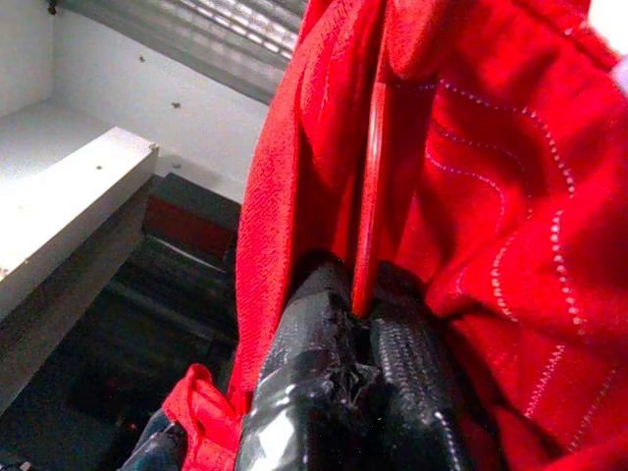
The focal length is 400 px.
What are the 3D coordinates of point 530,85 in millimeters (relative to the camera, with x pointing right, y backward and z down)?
(45, -82, -31)

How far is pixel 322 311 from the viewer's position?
0.211 ft

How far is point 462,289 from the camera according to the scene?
2.98 inches

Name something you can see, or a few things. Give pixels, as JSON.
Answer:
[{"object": "thin red hanger", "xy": [369, 186]}]

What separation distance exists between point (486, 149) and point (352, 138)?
0.030 metres

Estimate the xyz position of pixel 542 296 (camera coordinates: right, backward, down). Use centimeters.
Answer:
(3.7, -6.4, 1.0)

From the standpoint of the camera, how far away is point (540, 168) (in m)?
0.076

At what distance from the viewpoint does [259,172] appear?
0.314ft

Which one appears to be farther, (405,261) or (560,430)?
(405,261)

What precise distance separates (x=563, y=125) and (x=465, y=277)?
0.033 meters

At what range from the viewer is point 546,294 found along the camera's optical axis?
0.208 ft

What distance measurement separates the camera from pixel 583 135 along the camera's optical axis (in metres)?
0.070

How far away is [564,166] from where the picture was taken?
0.071 meters

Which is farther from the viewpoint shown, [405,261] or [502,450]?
[405,261]

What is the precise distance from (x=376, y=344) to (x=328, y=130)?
4.5 centimetres

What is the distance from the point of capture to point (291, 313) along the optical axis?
6.7cm

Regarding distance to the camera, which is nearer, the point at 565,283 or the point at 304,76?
the point at 565,283

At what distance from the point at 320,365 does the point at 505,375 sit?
42mm
